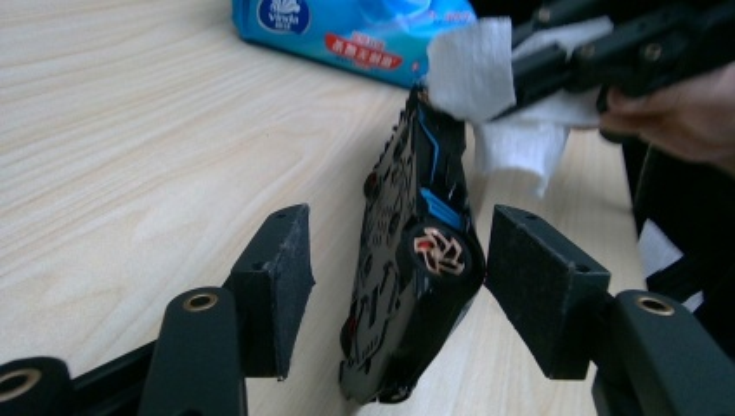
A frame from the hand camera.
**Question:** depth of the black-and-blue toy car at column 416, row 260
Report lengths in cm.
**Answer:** 8cm

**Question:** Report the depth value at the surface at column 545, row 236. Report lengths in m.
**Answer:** 0.08m

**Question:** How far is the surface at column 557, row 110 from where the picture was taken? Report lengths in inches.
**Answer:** 6in

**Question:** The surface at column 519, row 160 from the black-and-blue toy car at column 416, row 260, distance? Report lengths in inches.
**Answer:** 4in

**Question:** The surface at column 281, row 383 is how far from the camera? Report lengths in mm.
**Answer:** 131mm

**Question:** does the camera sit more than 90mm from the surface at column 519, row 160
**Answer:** yes

